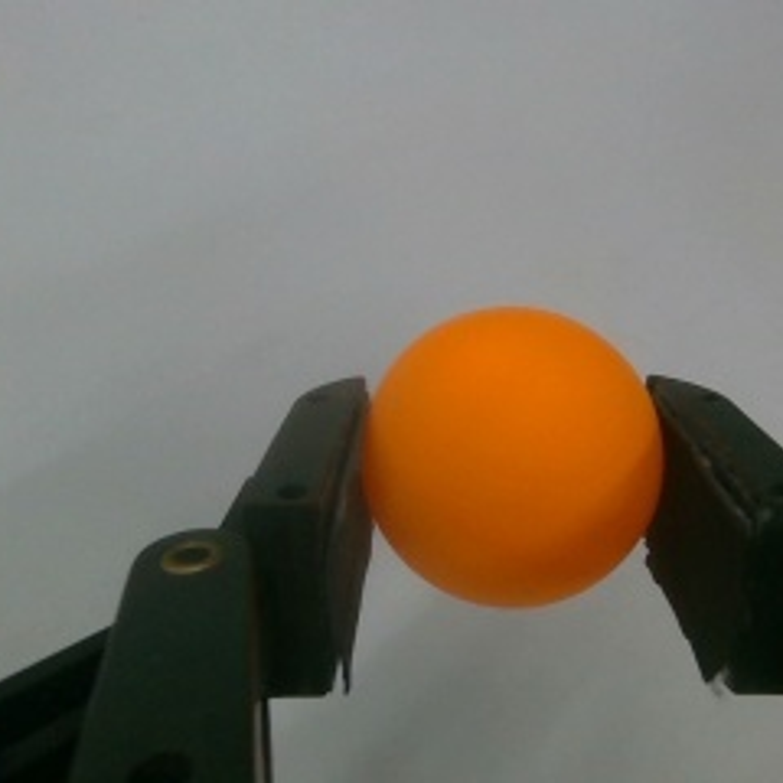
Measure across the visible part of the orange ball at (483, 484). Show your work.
Actual size ~ 3.3 cm
Edge pixels: (407, 561), (615, 353)
Size in pixels = sqrt((615 - 407)**2 + (561 - 353)**2) = 294 px
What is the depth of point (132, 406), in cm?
18.7
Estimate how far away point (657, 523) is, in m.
0.09
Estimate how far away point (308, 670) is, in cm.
7.4
